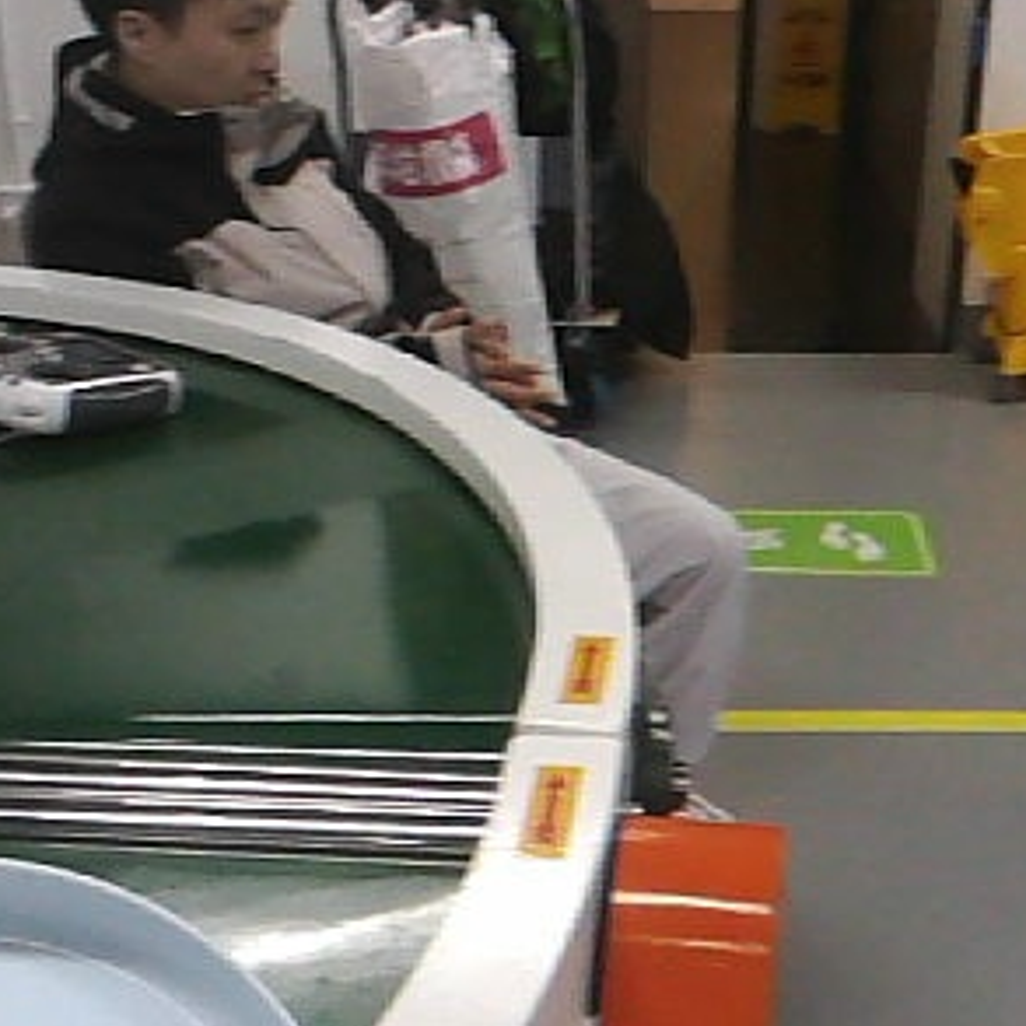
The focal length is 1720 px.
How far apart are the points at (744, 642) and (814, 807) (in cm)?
41.5
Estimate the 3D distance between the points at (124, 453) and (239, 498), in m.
0.15
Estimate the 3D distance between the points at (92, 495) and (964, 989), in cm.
114.4
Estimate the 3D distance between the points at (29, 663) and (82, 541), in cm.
18.1
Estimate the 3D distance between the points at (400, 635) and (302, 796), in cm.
18.1
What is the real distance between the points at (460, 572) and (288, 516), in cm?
16.5
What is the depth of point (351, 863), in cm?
89.8
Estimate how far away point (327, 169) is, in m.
1.92
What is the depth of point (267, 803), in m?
0.96
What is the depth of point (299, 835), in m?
0.92
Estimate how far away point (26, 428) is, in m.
1.44
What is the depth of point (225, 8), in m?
1.77
